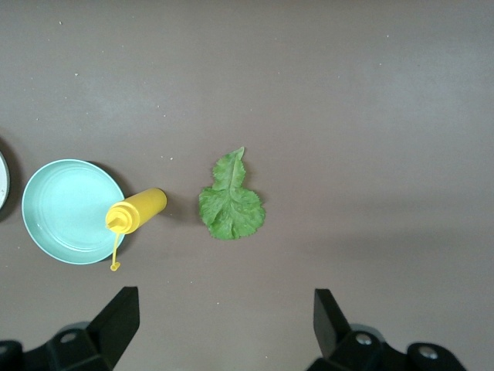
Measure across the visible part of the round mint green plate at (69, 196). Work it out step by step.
Real size ~ 19.5 cm
Edge pixels: (60, 260), (80, 161)
Apparent size = sqrt((80 - 60)**2 + (260 - 161)**2) = 101 px
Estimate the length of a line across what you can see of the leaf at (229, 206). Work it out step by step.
Real size ~ 14.4 cm
Edge pixels: (216, 164), (240, 237)
Apparent size = sqrt((240 - 216)**2 + (237 - 164)**2) = 77 px
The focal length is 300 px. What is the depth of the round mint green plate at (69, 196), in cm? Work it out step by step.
Distance from the camera = focal length * real size / apparent size = 300 * 19.5 / 101 = 57.9 cm
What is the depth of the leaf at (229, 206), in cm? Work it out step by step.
Distance from the camera = focal length * real size / apparent size = 300 * 14.4 / 77 = 56.1 cm
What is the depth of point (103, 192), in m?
0.555
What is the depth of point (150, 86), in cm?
52.6
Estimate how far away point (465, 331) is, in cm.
57.4
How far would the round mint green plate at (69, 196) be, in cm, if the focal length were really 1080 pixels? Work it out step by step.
Distance from the camera = focal length * real size / apparent size = 1080 * 19.5 / 101 = 208.5 cm
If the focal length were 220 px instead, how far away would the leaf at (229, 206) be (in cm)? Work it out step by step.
Distance from the camera = focal length * real size / apparent size = 220 * 14.4 / 77 = 41.1 cm
